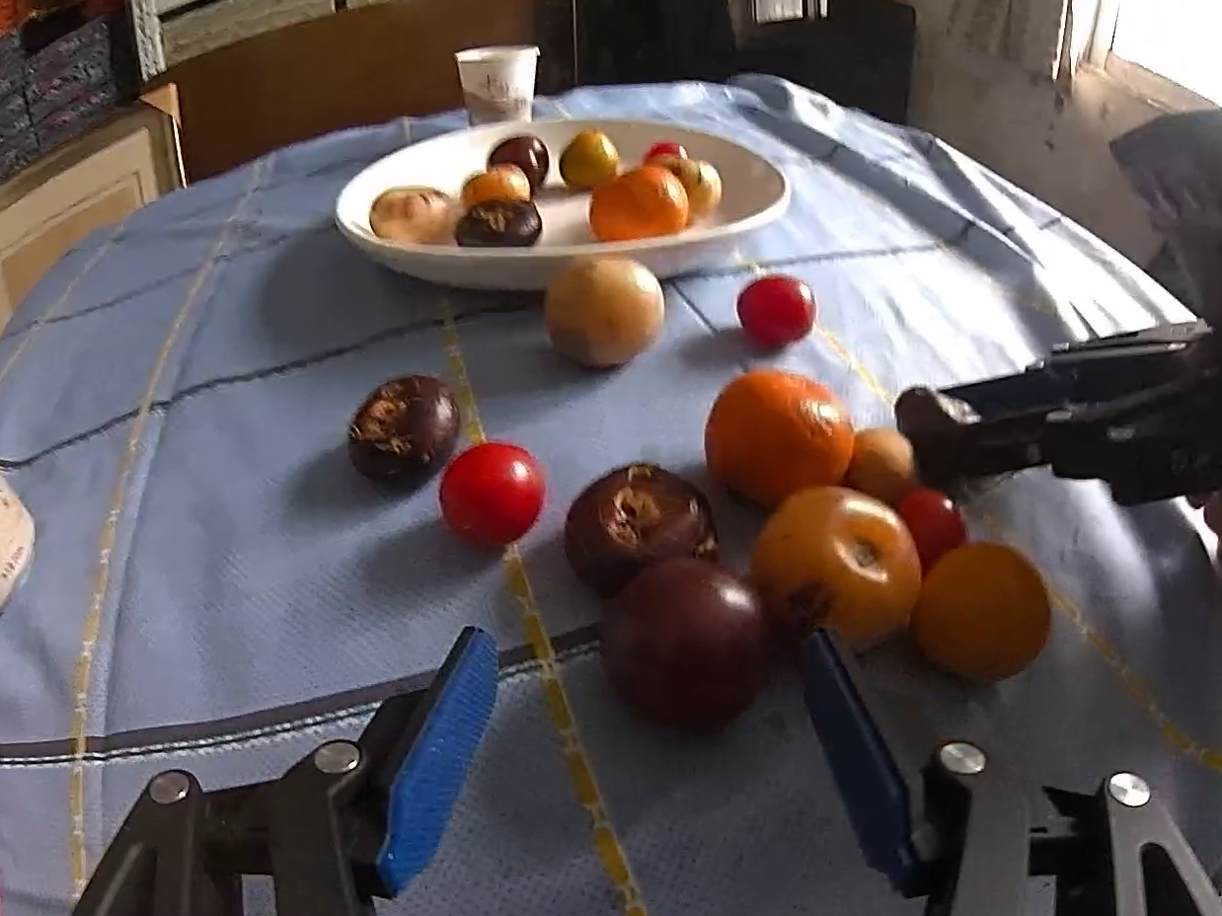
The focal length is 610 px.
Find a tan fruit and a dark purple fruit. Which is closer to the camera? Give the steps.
Tan fruit: pixel (602, 310), depth ≈ 21.0 cm
Dark purple fruit: pixel (683, 644), depth ≈ 12.4 cm
Compare the depths: 12.4 < 21.0
Closer: dark purple fruit
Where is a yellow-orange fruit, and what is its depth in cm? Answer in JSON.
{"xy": [836, 563], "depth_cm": 13.6}
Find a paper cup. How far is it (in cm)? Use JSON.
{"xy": [498, 84], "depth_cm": 41.4}
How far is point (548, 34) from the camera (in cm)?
103.7
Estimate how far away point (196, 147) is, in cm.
83.8
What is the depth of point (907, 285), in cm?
30.5
